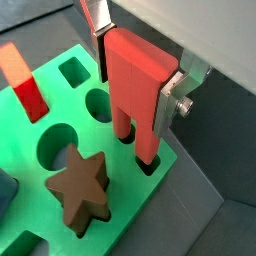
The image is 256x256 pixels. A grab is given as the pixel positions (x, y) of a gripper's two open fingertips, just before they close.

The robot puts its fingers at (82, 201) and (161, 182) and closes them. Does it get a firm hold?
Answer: No

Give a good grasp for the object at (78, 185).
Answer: [[51, 222], [114, 161]]

